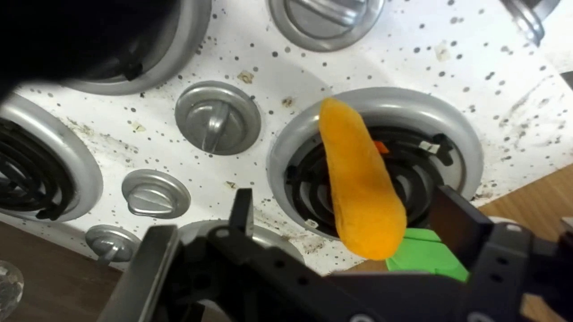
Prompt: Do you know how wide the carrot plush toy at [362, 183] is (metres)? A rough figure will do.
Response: Best guess: 0.03 m.

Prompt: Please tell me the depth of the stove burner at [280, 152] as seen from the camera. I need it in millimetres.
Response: Estimated at 208 mm.

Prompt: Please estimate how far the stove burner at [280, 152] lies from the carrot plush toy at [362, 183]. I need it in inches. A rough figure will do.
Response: About 3 in, straight-line.

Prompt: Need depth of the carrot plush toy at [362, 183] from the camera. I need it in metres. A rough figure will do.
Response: 0.16 m from the camera.

